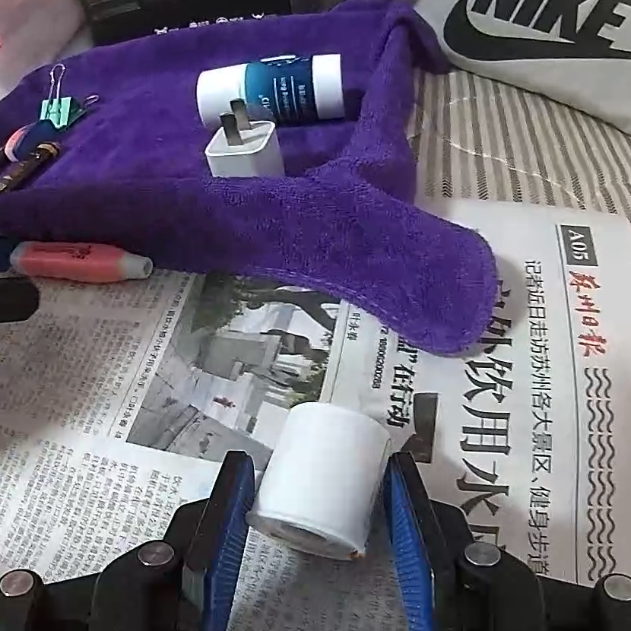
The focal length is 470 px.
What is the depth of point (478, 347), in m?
0.14
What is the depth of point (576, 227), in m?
0.16
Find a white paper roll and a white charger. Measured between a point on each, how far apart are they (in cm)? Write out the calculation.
White paper roll: pixel (324, 472), depth ~ 10.2 cm
White charger: pixel (243, 150), depth ~ 17.2 cm
Gap across the image ~ 11.0 cm
Depth gap = 17.2 - 10.2 = 7.0 cm
Distance = sqrt(gap across the image**2 + depth gap**2) = sqrt(11.0**2 + 7.0**2) = 13.0 cm
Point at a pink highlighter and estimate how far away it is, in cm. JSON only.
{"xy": [45, 259], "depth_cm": 18.6}
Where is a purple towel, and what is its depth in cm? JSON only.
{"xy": [340, 228], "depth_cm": 14.4}
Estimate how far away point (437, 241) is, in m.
0.13
